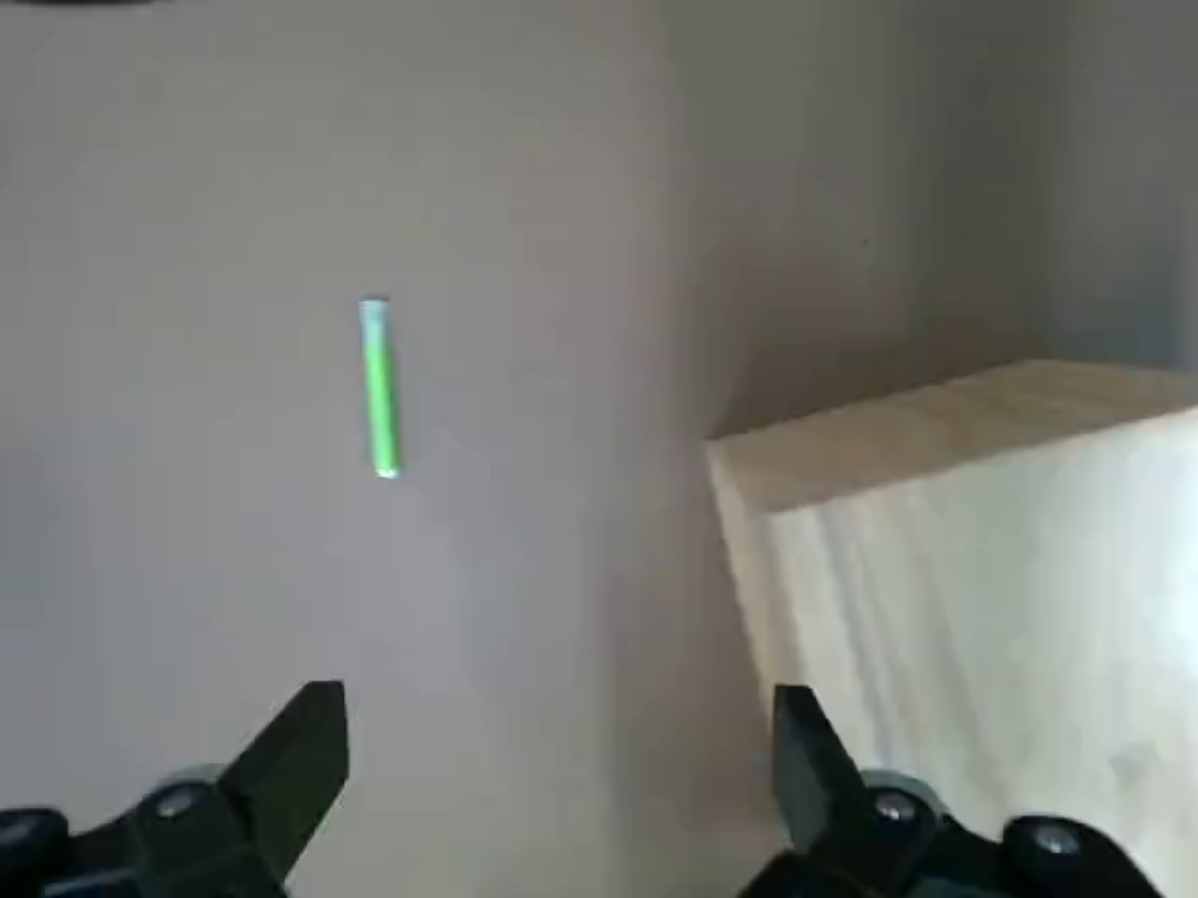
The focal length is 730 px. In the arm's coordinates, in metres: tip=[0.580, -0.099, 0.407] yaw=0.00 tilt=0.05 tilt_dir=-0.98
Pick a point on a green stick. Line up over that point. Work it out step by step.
Green stick: at (379, 391)
Spot straight below the gripper: (586, 437)
Offset right in the picture ≈ -0.155 m
Offset up in the picture ≈ 0.036 m
Picture right, in the arm's axes = (cos(yaw), sin(yaw)) = (cos(0.00), sin(0.00)) = (1.000, 0.000)
Picture up, in the arm's axes = (-sin(yaw), cos(yaw)) = (0.000, 1.000)
Move = offset right * picture right + offset up * picture up = -0.155 * (1.000, 0.000) + 0.036 * (0.000, 1.000) = (-0.155, 0.036) m
New position = tip + move = (0.580, -0.099) + (-0.155, 0.036) = (0.425, -0.063) m
Distance to move = sqrt((-0.155)^2 + 0.036^2) = 0.159 m
Lined up already (within 0.02 m)? 0.159 >= 0.02, so no
